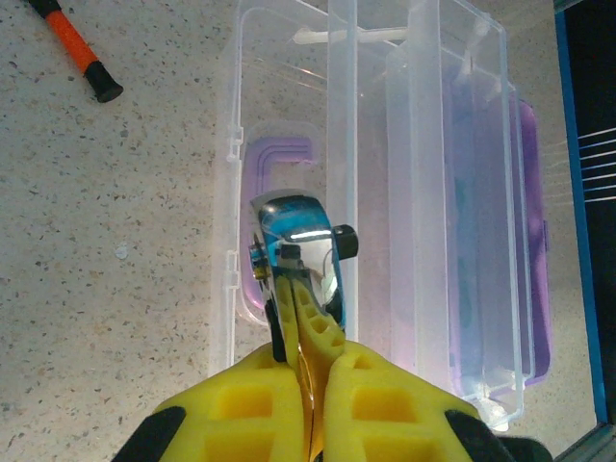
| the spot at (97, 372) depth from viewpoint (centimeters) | 20.4 |
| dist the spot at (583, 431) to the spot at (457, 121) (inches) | 21.9 |
